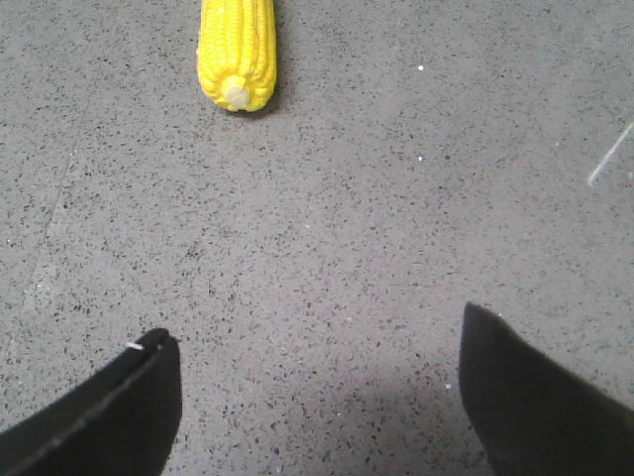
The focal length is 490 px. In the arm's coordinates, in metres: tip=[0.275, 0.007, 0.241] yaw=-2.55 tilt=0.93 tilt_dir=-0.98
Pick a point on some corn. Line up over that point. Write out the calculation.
Corn: pixel (236, 42)
Where the gripper would land: (327, 448)
Error right in the image ≈ -0.049 m
Error up in the image ≈ 0.219 m
Image right, in the arm's axes = (cos(yaw), sin(yaw)) = (cos(-2.55), sin(-2.55)) = (-0.830, -0.558)
Image up, in the arm's axes = (-sin(yaw), cos(yaw)) = (0.558, -0.830)
Move = error right * image right + error up * image up = -0.049 * (-0.830, -0.558) + 0.219 * (0.558, -0.830) = (0.163, -0.154) m
New position = tip + move = (0.275, 0.007) + (0.163, -0.154) = (0.438, -0.147) m
Distance to move = sqrt(0.163^2 + (-0.154)^2) = 0.224 m
Lined up before moving (within 0.02 m)? 0.224 >= 0.02, so no
